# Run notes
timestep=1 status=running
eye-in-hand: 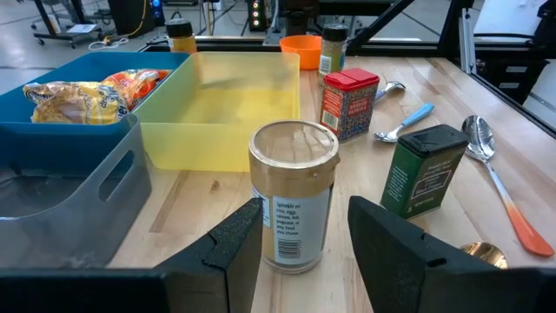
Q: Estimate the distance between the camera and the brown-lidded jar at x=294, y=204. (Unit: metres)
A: about 0.179 meters
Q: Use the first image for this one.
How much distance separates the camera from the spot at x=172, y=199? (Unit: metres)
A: about 0.296 meters
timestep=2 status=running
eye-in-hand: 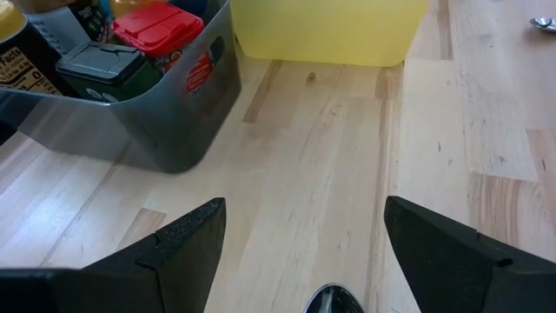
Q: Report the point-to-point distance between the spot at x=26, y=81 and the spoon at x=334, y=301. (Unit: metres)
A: about 0.249 meters
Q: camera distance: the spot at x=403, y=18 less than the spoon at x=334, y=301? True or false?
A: false
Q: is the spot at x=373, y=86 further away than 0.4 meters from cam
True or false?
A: false
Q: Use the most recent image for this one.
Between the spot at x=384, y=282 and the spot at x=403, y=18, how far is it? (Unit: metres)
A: about 0.196 meters
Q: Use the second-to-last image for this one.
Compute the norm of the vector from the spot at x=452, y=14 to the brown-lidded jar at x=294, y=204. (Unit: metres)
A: about 0.700 meters
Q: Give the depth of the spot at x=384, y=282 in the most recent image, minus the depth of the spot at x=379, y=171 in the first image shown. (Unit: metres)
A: -0.178 meters
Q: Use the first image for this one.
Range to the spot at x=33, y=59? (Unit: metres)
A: about 3.246 meters
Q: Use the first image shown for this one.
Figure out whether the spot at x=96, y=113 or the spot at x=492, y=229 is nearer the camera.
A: the spot at x=492, y=229
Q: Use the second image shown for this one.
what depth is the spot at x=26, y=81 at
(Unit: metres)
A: about 0.197 meters
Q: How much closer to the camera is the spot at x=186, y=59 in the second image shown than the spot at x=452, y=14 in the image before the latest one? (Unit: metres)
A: 0.458 meters
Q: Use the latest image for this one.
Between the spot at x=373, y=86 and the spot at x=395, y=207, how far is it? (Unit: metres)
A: about 0.181 meters
